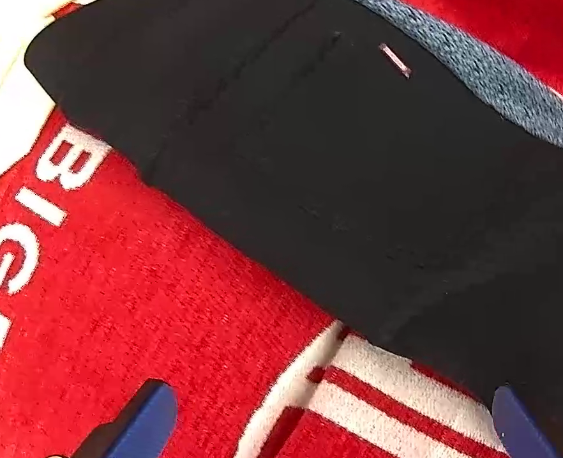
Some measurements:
The surface at <150, 251> and the surface at <492, 107>: which one is nearer to the camera? Answer in JSON. Answer: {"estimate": "surface at <150, 251>"}
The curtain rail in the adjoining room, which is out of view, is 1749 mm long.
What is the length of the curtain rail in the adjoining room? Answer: 1749 mm
Depth estimate for the surface at <23, 124>, please. I need it in m. Answer in JSON. Answer: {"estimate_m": 0.179}
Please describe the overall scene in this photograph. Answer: A large black item lies across a red textile that bears white lettering and red and white stripes. A strip of grey-blue textured material appears near the upper right, and two gripper tips with blue surfaces are visible along the lower edge.
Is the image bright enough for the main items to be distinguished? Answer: Yes, the lighting is bright enough to distinguish the main items, although the black area shows little detail.
the depth at the point located at <364, 167> (m)? Answer in JSON. Answer: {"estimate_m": 0.178}
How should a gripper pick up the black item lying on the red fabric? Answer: It should pinch a raised fold or edge of the item gently and lift slowly, so that the fabric beneath is not pulled along.
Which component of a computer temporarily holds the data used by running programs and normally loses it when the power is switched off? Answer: Random-access memory (RAM)
Camera distance of the surface at <153, 73> (m)? Answer in JSON. Answer: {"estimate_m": 0.174}
